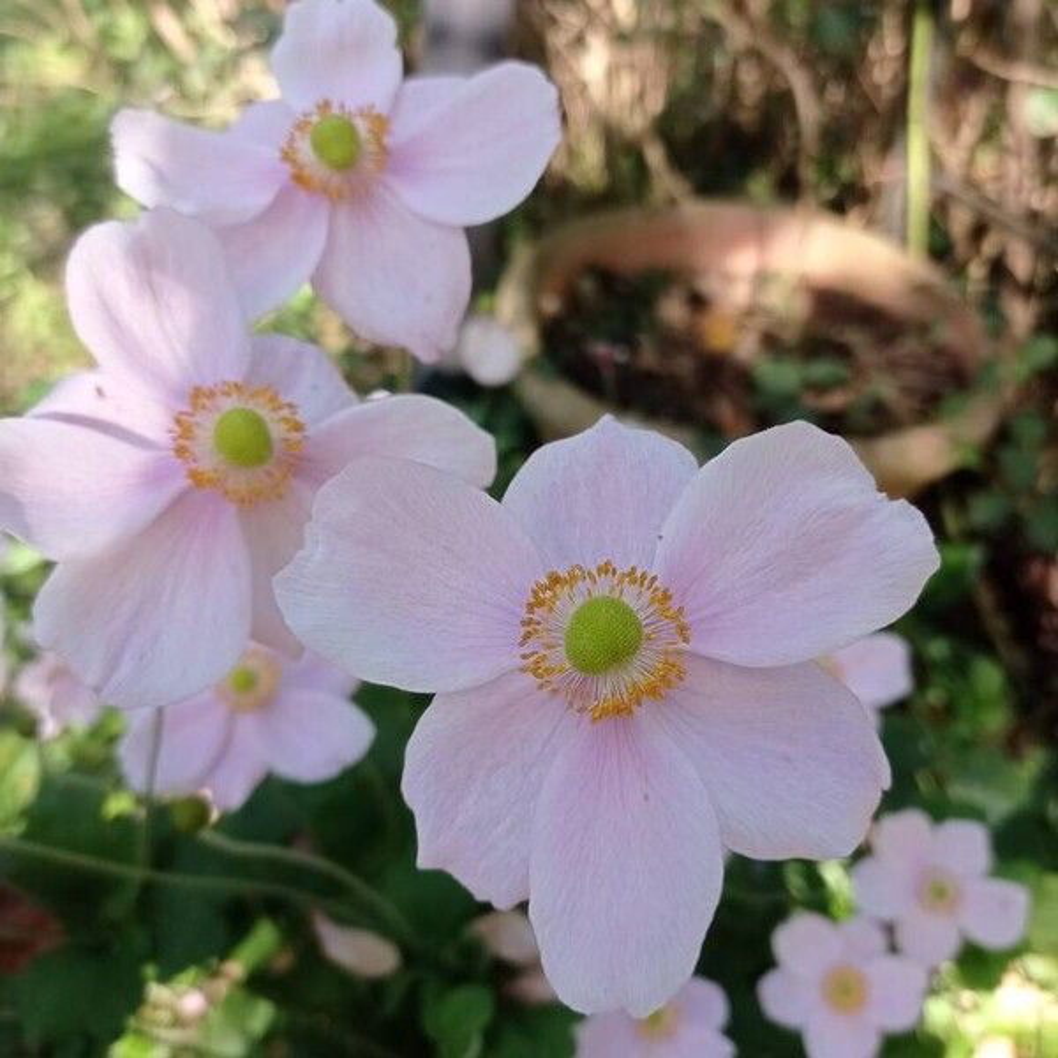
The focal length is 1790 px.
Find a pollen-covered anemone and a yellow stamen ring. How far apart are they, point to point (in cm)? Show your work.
Pollen-covered anemone: at (621, 672), depth ≈ 19.9 cm
Yellow stamen ring: at (603, 639), depth ≈ 19.3 cm
Difference in the image plane ≈ 0.5 cm
Depth difference = 19.9 − 19.3 = 0.6 cm
Total distance = √(difference in the image plane² + depth difference²) = √(0.5² + 0.6²) = 0.8 cm
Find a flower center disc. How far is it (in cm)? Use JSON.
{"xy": [602, 635], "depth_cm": 19.3}
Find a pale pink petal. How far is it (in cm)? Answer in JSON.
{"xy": [621, 866], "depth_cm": 19.2}
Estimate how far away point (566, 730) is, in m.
0.200
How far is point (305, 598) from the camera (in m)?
0.187
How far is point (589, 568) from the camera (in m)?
0.202
